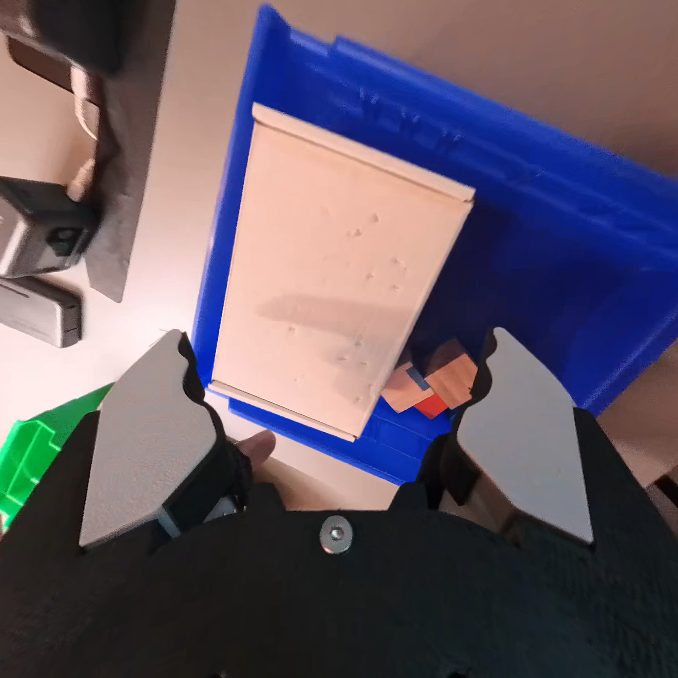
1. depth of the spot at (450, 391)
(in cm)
23.4 centimetres
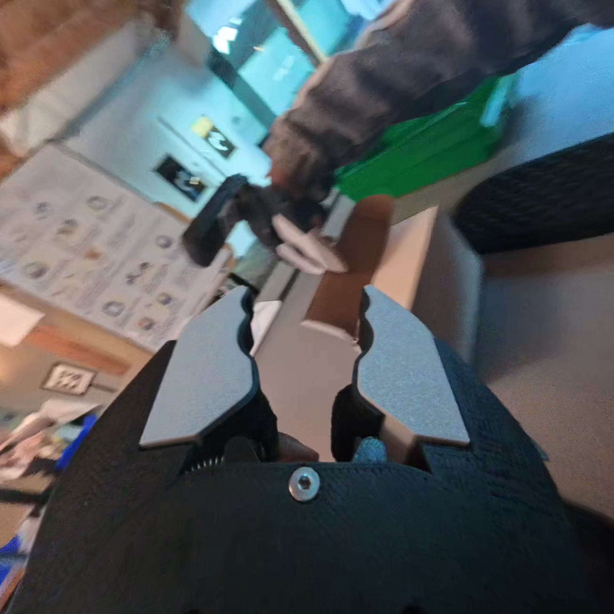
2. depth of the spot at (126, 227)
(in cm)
56.4 centimetres
